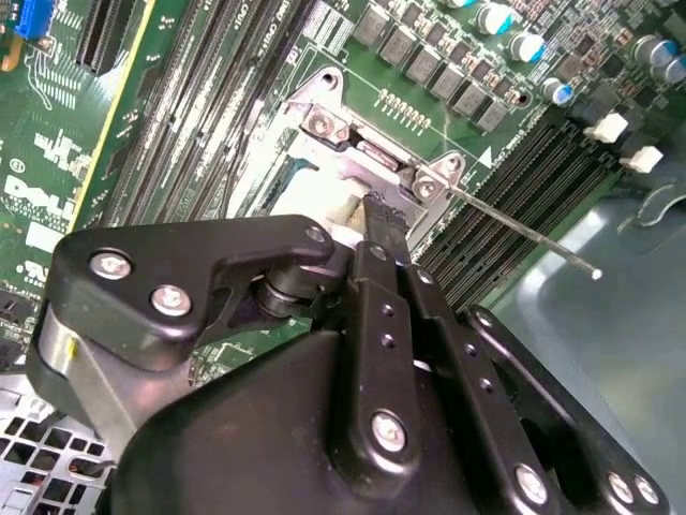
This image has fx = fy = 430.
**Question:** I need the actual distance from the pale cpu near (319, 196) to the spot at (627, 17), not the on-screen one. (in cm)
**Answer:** As the crow flies, the pale cpu near (319, 196) to the spot at (627, 17) is 11.8 centimetres.

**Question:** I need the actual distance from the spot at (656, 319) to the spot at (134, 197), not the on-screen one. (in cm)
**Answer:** As the crow flies, the spot at (656, 319) to the spot at (134, 197) is 18.9 centimetres.

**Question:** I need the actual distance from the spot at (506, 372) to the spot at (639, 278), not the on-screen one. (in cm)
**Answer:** As the crow flies, the spot at (506, 372) to the spot at (639, 278) is 8.2 centimetres.

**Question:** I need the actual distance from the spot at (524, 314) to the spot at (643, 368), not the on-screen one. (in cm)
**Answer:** As the crow flies, the spot at (524, 314) to the spot at (643, 368) is 5.4 centimetres.

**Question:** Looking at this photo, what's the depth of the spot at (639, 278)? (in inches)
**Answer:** In camera coordinates, the spot at (639, 278) has a depth of 6.0 inches.

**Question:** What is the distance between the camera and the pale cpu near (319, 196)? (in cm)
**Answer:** The pale cpu near (319, 196) sits 16.0 centimetres from the camera.

